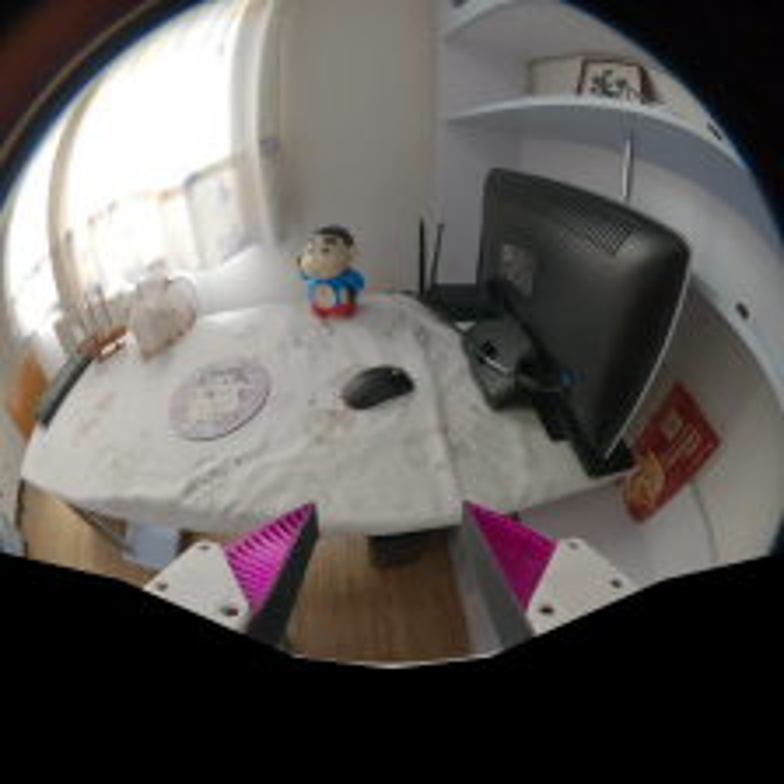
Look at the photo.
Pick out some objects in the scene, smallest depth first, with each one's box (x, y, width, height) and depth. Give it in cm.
- black computer monitor: [469, 168, 221, 308], 29.2 cm
- black computer mouse: [343, 368, 70, 42], 51.8 cm
- round mouse pad: [168, 357, 102, 84], 53.1 cm
- cartoon boy figurine: [298, 224, 66, 94], 60.1 cm

